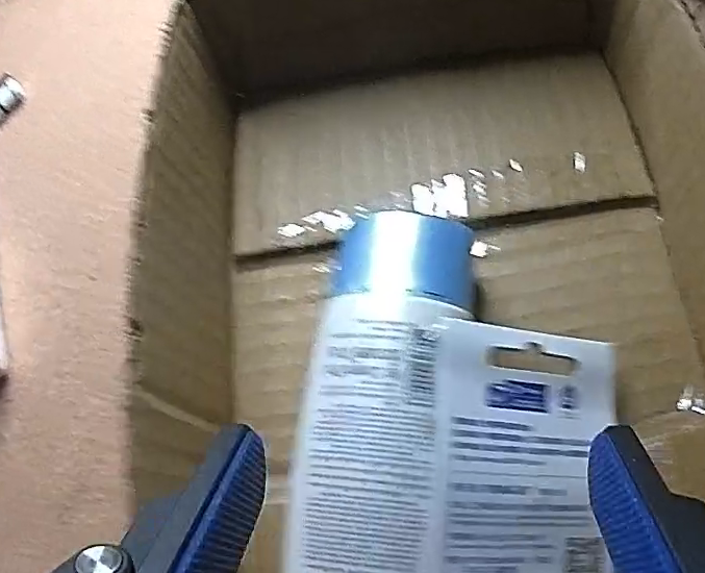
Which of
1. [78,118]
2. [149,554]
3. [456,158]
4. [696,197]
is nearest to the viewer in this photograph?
[149,554]

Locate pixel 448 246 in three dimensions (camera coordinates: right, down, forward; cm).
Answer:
(2.9, -1.2, 19.2)

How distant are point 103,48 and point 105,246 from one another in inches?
4.94

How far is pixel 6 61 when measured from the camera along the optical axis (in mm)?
326

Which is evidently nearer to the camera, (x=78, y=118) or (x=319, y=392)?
(x=319, y=392)

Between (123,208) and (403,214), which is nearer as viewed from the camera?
(403,214)

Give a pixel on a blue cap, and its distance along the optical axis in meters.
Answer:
[404,256], 0.189 meters

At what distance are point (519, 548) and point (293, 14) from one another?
0.654 feet

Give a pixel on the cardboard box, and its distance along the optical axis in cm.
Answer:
(186, 214), 20.3 cm

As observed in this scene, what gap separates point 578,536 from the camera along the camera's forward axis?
0.519ft

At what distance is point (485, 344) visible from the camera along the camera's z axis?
175 millimetres

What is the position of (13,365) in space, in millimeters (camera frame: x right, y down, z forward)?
(-143, 33, 241)

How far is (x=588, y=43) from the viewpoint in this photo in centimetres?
23.8

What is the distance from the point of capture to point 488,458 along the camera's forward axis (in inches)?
6.39

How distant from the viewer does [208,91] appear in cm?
23.2

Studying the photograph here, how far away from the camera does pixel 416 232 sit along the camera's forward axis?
0.634ft

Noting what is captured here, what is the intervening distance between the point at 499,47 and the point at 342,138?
0.075 metres

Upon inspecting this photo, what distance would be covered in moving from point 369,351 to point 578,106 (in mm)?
129

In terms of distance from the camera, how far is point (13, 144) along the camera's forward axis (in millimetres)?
294
